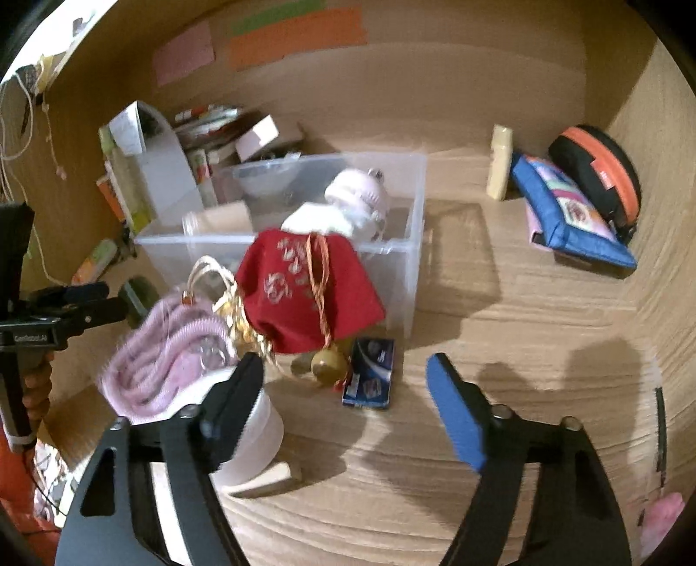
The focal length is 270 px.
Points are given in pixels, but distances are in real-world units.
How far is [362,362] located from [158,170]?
393 mm

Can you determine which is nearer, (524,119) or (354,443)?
(354,443)

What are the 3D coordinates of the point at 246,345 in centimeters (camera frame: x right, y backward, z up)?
(-5.6, -14.5, -3.2)

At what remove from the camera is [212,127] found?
265 millimetres

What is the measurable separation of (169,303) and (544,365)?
27.0 cm

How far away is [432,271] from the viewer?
8.82 inches

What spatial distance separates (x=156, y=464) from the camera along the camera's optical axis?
4.76 inches

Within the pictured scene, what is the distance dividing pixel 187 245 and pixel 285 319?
11.2cm

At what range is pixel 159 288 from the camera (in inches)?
10.18

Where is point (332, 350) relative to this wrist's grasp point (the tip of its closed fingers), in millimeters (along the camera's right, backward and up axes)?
(-7, -12, 4)

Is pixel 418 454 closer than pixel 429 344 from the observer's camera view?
Yes

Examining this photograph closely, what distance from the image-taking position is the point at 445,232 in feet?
0.865

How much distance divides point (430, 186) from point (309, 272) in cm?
29.0

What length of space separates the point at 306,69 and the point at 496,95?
261 millimetres

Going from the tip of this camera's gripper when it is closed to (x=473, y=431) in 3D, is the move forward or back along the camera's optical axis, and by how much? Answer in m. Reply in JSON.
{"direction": "back", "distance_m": 0.067}

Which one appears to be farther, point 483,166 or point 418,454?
point 483,166

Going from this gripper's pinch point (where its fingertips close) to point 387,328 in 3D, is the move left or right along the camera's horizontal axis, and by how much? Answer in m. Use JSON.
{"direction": "right", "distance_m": 0.029}

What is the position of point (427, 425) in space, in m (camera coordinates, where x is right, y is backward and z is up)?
(0.047, -0.134, -0.077)

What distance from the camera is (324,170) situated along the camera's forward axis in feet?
0.890

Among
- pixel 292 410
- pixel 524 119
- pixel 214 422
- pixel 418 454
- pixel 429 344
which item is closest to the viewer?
pixel 214 422

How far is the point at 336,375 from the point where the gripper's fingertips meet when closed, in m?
0.015

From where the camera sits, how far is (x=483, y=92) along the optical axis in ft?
0.802

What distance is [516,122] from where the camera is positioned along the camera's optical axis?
256 millimetres

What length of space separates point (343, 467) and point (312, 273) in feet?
0.347

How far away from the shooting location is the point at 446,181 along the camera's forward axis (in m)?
0.353

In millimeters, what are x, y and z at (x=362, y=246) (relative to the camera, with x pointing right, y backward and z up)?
(9, -136, 22)

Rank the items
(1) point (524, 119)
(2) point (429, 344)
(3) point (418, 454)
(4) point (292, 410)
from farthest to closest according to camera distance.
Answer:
(1) point (524, 119), (2) point (429, 344), (4) point (292, 410), (3) point (418, 454)
